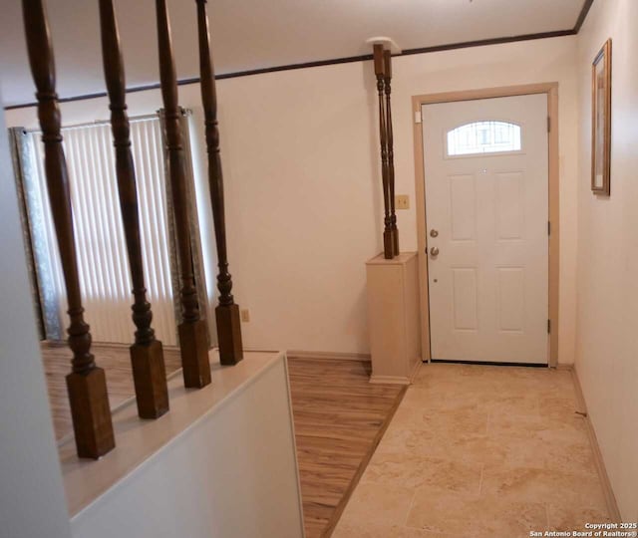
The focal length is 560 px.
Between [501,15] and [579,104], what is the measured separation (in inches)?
32.6

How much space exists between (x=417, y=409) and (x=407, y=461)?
66 cm

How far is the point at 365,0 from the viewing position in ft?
9.81

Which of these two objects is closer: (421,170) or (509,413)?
(509,413)

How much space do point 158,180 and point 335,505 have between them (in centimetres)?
342

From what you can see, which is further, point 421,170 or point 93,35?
point 421,170

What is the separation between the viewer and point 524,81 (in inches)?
154

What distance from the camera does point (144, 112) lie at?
4883 mm

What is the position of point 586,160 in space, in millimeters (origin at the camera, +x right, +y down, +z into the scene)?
(1623, -656, 3365)

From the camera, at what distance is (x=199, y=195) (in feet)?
15.9

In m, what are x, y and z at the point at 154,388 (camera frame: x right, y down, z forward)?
(-0.41, 0.30, 1.39)

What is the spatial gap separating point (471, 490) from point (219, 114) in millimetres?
3517

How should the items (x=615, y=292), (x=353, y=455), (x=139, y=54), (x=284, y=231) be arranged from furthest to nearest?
(x=284, y=231) > (x=139, y=54) > (x=353, y=455) > (x=615, y=292)

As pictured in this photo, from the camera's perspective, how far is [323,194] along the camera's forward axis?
14.8 ft

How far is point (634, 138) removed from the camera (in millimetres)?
1980

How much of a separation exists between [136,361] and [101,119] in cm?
434

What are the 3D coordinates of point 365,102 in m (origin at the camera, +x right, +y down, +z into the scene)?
(0.36, -1.28, 4.27)

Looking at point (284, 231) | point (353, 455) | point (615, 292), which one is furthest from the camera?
point (284, 231)

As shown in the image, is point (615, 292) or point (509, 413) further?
point (509, 413)

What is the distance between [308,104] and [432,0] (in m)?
1.54

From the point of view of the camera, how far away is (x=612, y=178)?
2.43 metres

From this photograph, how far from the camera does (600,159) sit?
275 cm

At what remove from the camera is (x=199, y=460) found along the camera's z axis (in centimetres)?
143
